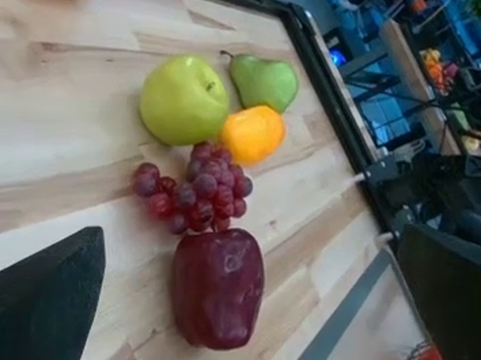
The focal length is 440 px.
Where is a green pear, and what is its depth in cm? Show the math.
Position in the image: (264, 76)
Opposite edges: (231, 77), (297, 88)
Apparent size = √((297 − 231)² + (88 − 77)²) = 67 px
Physical size ≈ 7.9 cm
Distance = focal length × physical size ÷ apparent size = 440 × 7.9 ÷ 67 = 51.9 cm
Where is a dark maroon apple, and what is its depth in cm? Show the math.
Position in the image: (218, 275)
Opposite edges: (218, 232), (218, 349)
Apparent size = 349 − 232 = 117 px
Physical size ≈ 7.9 cm
Distance = focal length × physical size ÷ apparent size = 440 × 7.9 ÷ 117 = 29.7 cm
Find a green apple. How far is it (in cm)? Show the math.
Position in the image: (185, 98)
Opposite edges: (143, 122), (222, 82)
Apparent size = √((222 − 143)² + (122 − 82)²) = 89 px
Physical size ≈ 7.6 cm
Distance = focal length × physical size ÷ apparent size = 440 × 7.6 ÷ 89 = 37.6 cm
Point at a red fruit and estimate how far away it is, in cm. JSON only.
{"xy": [239, 204], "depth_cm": 37.2}
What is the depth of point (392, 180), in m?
0.735
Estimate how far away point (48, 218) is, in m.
0.277
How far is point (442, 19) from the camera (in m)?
3.600
